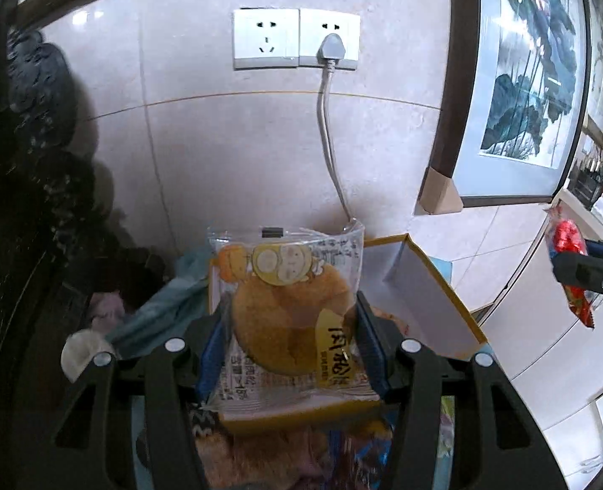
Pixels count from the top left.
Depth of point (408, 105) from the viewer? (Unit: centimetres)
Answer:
34.6
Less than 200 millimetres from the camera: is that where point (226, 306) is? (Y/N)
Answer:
Y
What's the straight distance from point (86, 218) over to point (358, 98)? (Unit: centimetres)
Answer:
43.0
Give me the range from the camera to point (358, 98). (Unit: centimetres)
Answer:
32.8
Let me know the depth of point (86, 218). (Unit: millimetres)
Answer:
270
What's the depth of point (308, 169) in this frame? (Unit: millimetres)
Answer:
391
